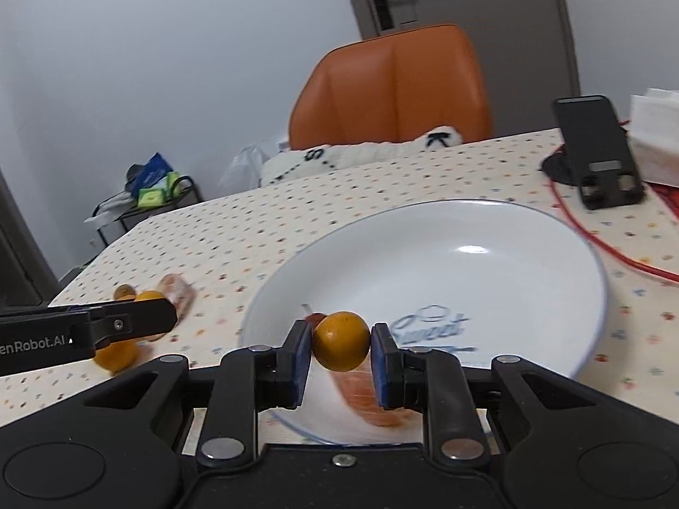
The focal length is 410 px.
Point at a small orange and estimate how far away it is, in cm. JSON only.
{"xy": [342, 340], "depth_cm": 12.8}
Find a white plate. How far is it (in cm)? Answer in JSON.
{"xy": [479, 281], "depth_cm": 25.4}
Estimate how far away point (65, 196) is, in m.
2.189
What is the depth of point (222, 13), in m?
1.573
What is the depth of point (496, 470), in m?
0.052
